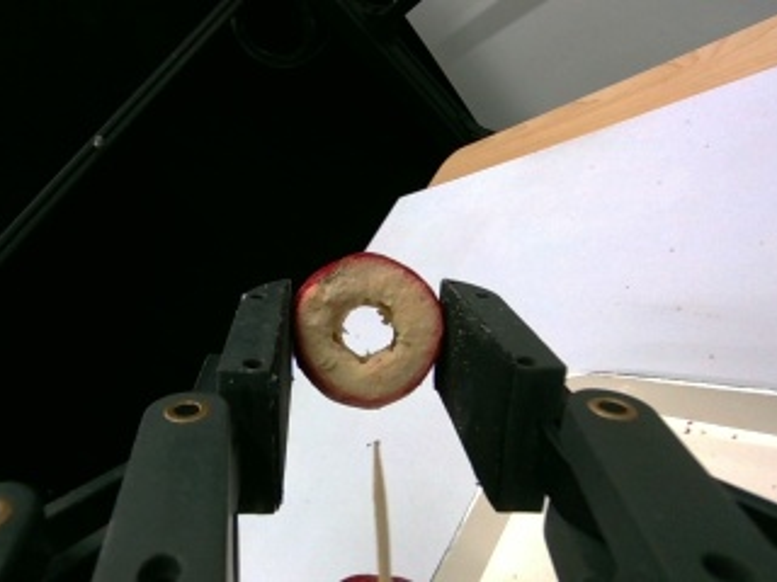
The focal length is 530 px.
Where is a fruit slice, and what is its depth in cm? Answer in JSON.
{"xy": [365, 381], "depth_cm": 8.0}
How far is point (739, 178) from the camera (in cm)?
26.7
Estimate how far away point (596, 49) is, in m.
1.409
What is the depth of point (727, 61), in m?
0.353
